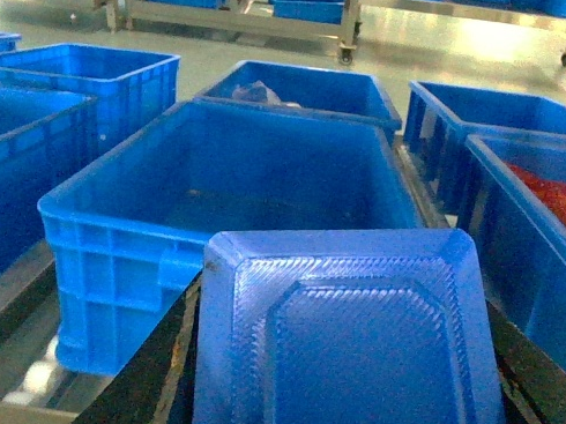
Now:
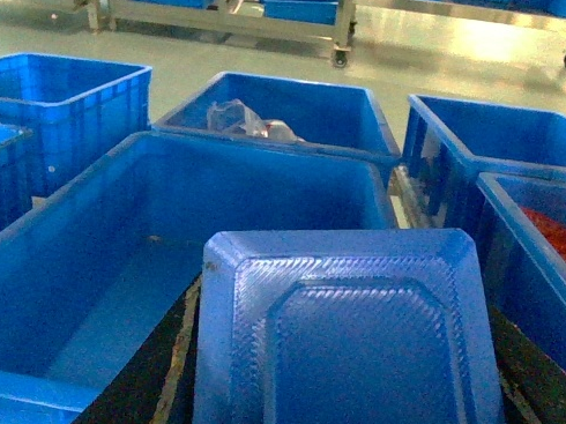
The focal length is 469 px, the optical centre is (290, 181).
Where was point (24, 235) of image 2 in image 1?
[118, 159]
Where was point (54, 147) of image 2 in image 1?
[106, 118]
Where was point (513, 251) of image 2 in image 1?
[492, 189]
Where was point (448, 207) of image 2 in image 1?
[443, 174]
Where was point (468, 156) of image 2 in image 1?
[458, 122]
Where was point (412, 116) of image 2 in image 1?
[413, 98]
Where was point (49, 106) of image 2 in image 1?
[103, 82]
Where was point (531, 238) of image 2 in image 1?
[504, 174]
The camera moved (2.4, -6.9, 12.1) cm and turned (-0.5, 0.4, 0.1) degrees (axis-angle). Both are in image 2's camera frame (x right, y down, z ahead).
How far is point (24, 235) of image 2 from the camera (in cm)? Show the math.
Same point in image 1: (118, 159)
Lens distortion: small
Corrected for the turn = (118, 159) rotated by (0.5, -0.4, -0.1) degrees = (114, 155)
Shift in x = 114 − 24 = 90 px
Pixels from centre = 114 − 290 = -176 px
Depth = (focal length × move right − pixels from centre × move ahead) ÷ shift = (469 × 2.4 − (-176) × 12.1) ÷ 90 = (1125.6 − (-2129.6)) ÷ 90 = 3255.2 ÷ 90 = 36.2 cm
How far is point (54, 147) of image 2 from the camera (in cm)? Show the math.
Same point in image 1: (106, 118)
Lens distortion: small
Corrected for the turn = (106, 118) rotated by (0.5, -0.4, -0.1) degrees = (102, 114)
Shift in x = 102 − 54 = 48 px
Pixels from centre = 102 − 290 = -188 px
Depth = (focal length × move right − pixels from centre × move ahead) ÷ shift = (469 × 2.4 − (-188) × 12.1) ÷ 48 = (1125.6 − (-2274.8)) ÷ 48 = 3400.4 ÷ 48 = 70.8 cm
